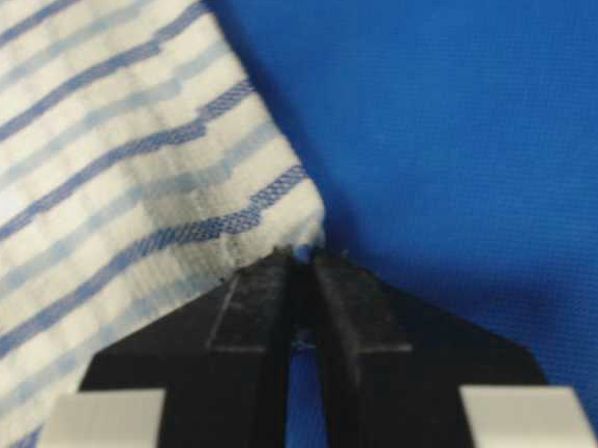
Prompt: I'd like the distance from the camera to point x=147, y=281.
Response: 6.4 inches

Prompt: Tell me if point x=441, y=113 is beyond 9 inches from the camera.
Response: No

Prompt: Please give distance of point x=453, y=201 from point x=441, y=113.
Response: 0.8 inches

